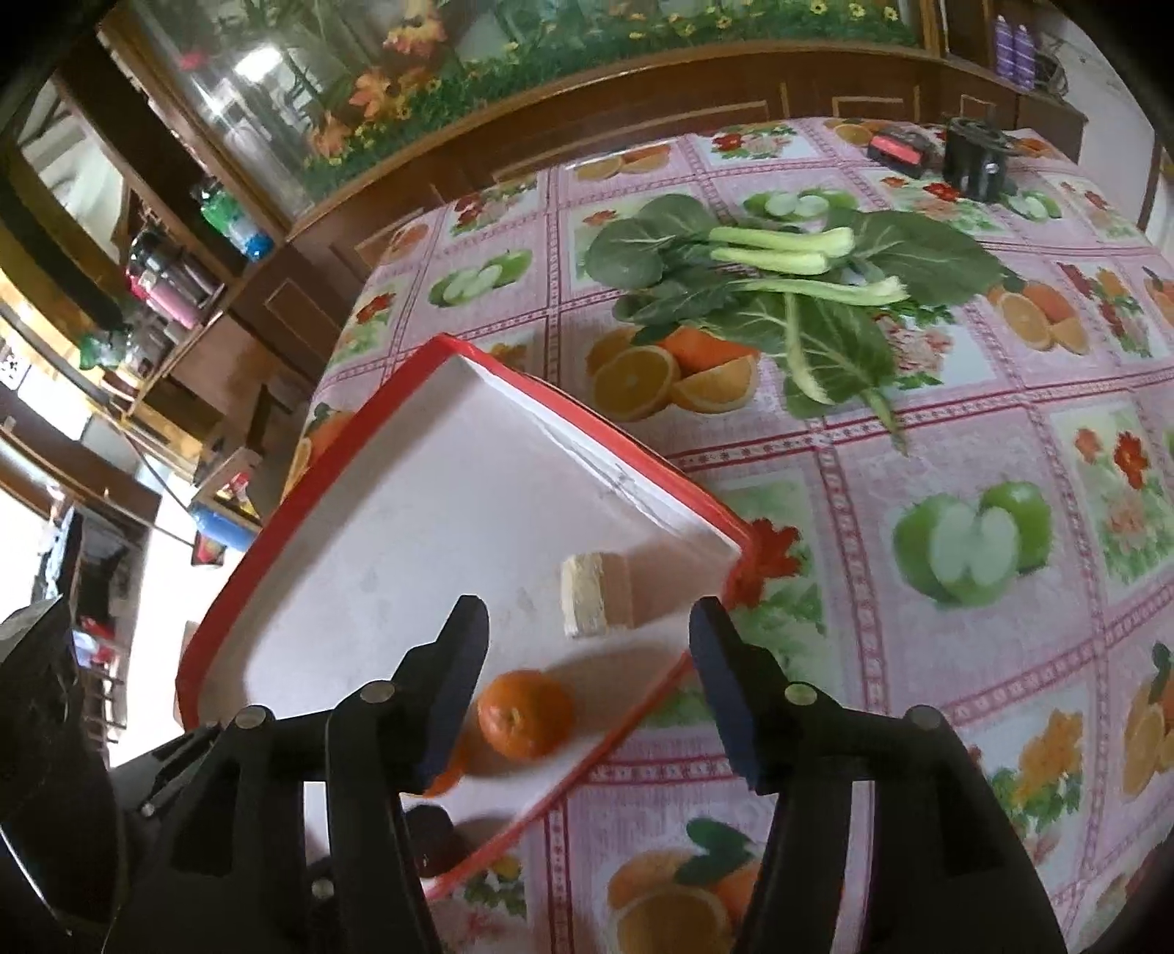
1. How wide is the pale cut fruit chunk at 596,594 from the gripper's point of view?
24 mm
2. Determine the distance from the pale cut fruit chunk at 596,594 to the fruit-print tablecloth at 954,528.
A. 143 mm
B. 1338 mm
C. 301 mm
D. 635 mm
A. 143 mm
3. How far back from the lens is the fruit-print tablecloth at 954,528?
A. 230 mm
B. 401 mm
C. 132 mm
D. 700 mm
C. 132 mm
